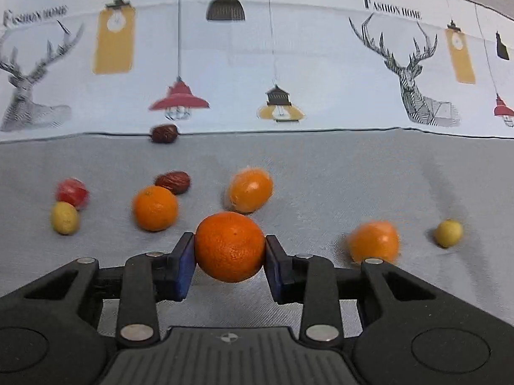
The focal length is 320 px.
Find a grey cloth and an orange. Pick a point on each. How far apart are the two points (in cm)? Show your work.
Grey cloth: at (335, 179), depth ≈ 30.2 cm
Orange: at (229, 246), depth ≈ 12.5 cm
Difference in the image plane ≈ 10.6 cm
Depth difference = 30.2 - 12.5 = 17.7 cm
Total distance = √(difference in the image plane² + depth difference²) = √(10.6² + 17.7²) = 20.6 cm
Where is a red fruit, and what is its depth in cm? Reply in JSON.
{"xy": [70, 191], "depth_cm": 25.2}
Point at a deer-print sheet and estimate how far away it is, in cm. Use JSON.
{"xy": [213, 43], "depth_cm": 42.8}
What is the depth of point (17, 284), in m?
0.18
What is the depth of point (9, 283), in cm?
18.3
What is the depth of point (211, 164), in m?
0.32
